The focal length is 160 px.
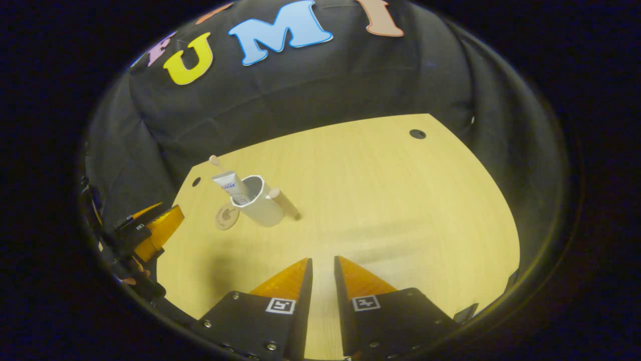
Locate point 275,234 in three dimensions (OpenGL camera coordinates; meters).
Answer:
(-0.099, -0.124, -0.322)

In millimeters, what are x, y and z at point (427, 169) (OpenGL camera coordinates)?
(260, 42, -327)

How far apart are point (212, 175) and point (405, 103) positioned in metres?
0.90

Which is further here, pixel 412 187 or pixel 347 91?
pixel 347 91

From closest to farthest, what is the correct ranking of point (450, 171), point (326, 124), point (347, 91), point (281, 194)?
1. point (281, 194)
2. point (450, 171)
3. point (347, 91)
4. point (326, 124)

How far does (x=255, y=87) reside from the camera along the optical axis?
489mm

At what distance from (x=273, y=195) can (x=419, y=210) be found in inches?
10.87

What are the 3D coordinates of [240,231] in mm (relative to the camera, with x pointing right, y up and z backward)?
(-204, -134, -351)

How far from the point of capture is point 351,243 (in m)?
0.27

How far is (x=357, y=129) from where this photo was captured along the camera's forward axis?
51.7 centimetres

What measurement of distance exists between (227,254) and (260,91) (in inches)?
25.65

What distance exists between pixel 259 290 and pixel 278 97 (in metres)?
0.67

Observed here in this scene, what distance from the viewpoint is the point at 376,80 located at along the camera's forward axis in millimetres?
470

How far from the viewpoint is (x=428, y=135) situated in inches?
16.04

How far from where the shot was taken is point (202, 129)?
0.60 m

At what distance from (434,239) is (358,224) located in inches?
6.05

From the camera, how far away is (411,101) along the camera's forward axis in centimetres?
52.8

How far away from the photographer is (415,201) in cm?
28.4

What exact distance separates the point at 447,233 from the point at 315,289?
26.6cm

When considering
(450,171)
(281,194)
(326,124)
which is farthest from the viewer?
(326,124)

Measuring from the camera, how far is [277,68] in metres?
0.43

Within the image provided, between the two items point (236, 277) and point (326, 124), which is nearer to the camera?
point (236, 277)
